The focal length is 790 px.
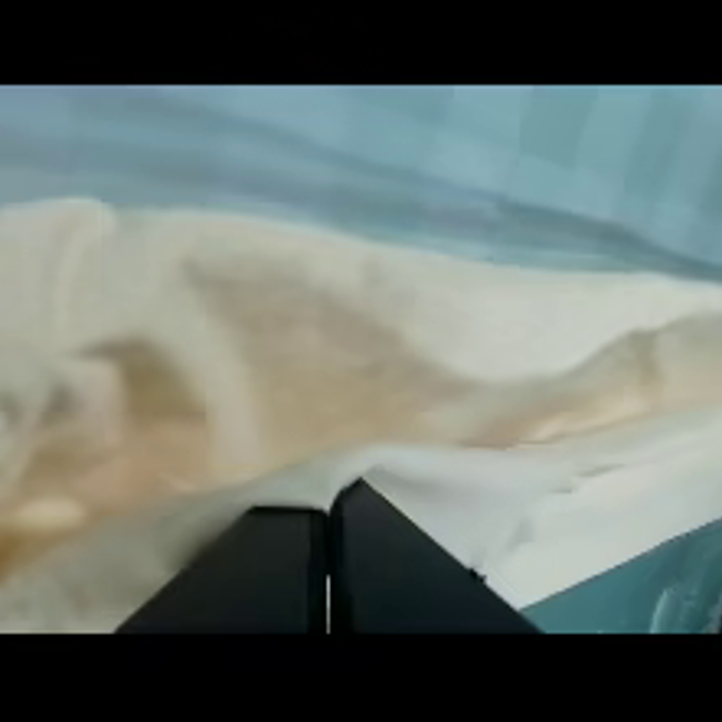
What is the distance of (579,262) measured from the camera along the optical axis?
0.339 m

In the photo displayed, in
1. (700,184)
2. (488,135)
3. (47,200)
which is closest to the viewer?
(47,200)

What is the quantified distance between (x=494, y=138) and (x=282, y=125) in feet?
0.305

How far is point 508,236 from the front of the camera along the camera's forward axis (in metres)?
0.299

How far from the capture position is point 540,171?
11.76 inches

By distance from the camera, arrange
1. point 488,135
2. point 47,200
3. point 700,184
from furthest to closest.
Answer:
1. point 700,184
2. point 488,135
3. point 47,200

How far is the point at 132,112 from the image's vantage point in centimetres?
18.5

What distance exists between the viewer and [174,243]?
0.206m

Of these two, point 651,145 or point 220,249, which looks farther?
point 651,145

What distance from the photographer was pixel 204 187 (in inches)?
8.07

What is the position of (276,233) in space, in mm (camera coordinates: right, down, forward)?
(-24, -37, 226)

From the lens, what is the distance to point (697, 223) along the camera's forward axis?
39.7cm

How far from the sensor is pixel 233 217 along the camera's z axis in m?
0.215

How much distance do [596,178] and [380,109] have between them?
0.127 metres

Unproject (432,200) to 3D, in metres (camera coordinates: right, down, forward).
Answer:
(0.024, -0.054, 0.265)

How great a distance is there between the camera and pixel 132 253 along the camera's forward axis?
0.199 meters

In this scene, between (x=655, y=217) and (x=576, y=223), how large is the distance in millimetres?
63

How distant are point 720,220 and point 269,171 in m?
0.290

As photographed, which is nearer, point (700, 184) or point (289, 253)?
point (289, 253)

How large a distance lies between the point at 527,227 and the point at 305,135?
11.7cm

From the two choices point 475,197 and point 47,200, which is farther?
point 475,197

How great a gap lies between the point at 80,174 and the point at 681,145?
0.283 meters

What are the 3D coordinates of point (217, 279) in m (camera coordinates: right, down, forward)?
(-0.040, -0.023, 0.219)
